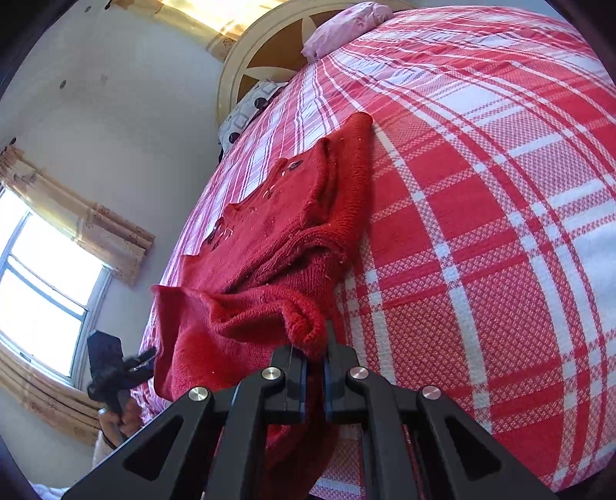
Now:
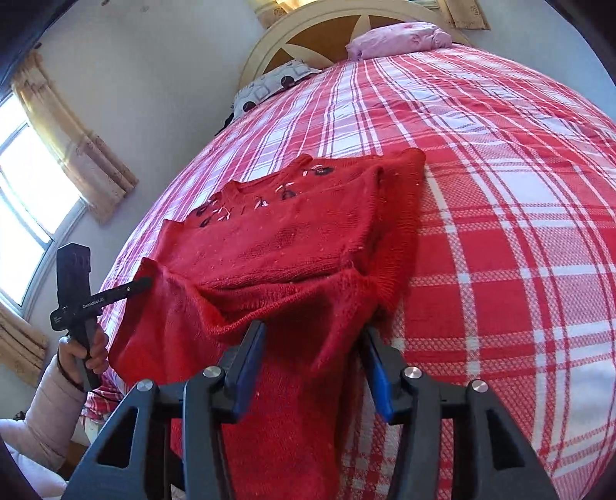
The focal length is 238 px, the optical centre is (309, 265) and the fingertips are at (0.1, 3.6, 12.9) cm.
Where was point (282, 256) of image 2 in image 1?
[266, 241]
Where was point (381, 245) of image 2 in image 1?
[337, 198]
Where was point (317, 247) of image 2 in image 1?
[286, 222]
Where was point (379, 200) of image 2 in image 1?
[330, 164]
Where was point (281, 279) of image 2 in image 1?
[265, 257]
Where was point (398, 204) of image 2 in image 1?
[347, 161]
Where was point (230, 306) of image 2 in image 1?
[234, 299]
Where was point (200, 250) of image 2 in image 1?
[212, 267]
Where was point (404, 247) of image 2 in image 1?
[355, 191]
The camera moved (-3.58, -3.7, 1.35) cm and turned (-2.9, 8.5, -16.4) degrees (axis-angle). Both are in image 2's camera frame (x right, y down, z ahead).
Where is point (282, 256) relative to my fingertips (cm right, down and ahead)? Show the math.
In image 1: (266, 241)
Lens distortion: small
Corrected for the turn = (266, 241) rotated by (2.9, -8.5, 16.4) degrees = (239, 211)
Disparity in y = 211 - 256 = -45 px
Pixels from centre = 211 - 265 = -54 px
Depth = (focal length · move down - pixels from centre · move ahead) / disparity = (238 · (-3.7) - (-54) · 1.35) / (-45) = (-880.6 - (-72.9)) / (-45) = -807.7 / (-45) = 17.9 cm
Right of the camera = (x - centre x) · depth / focal length = (282 - 309) · 17.9 / 238 = -2.0 cm
Down from the camera = (y - centre y) · depth / focal length = (256 - 265) · 17.9 / 238 = -0.7 cm
Offset = (right, down, depth) - fingertips = (-2.0, -0.7, 17.9) - (0.1, 3.6, 12.9) = (-2.1, -4.3, 5.0) cm
Would closing now pinch that exact spot? no
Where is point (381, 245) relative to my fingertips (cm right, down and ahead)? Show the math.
In image 1: (337, 198)
Lens distortion: small
Corrected for the turn = (337, 198) rotated by (2.9, -8.5, 16.4) degrees = (322, 192)
Disparity in x = 322 - 381 = -59 px
Pixels from centre = 322 - 309 = 13 px
Depth = (focal length · move right - pixels from centre · move ahead) / disparity = (238 · (-3.58) - 13 · 1.35) / (-59) = (-852.04 - 17.55) / (-59) = -869.59 / (-59) = 14.7 cm
Right of the camera ≈ 4.6 cm
Down from the camera ≈ -1.3 cm
Offset = (right, down, depth) - fingertips = (4.6, -1.3, 14.7) - (0.1, 3.6, 12.9) = (4.5, -4.9, 1.8) cm
Would closing now pinch that exact spot? no
